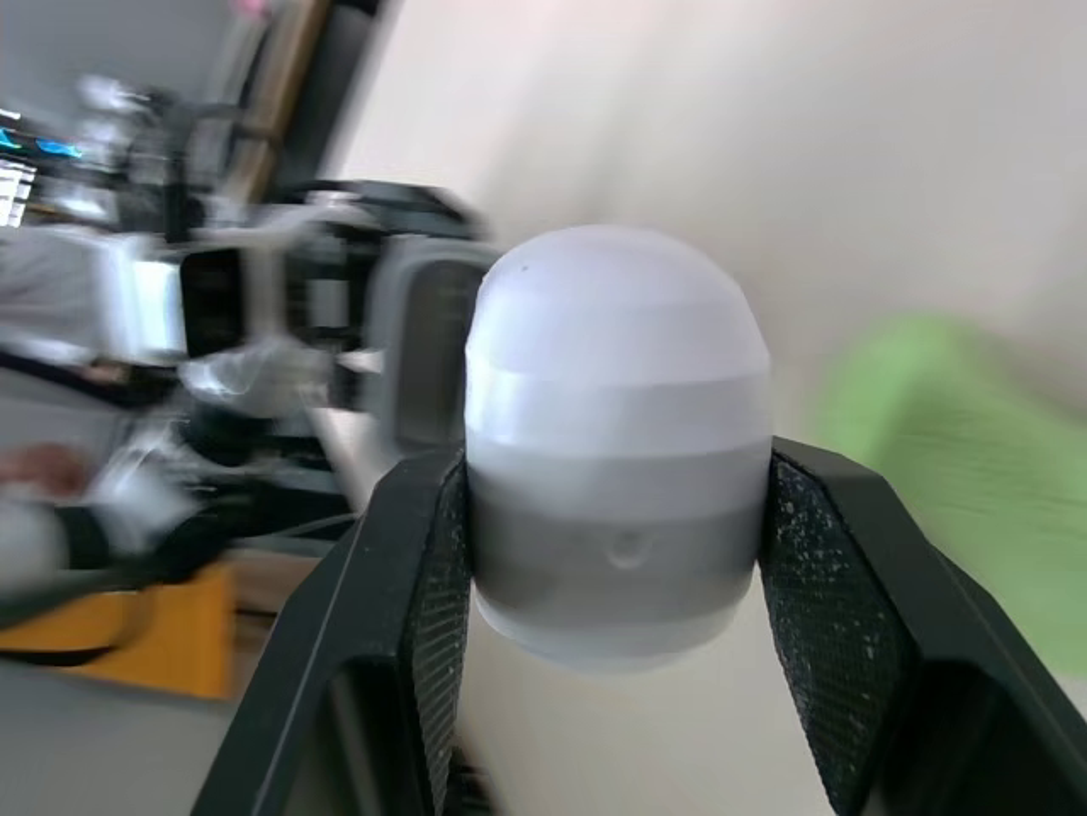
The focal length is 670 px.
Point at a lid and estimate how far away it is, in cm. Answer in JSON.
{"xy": [617, 458], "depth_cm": 7.9}
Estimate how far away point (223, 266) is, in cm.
24.6
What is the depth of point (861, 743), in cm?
6.4
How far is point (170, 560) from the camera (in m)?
0.399
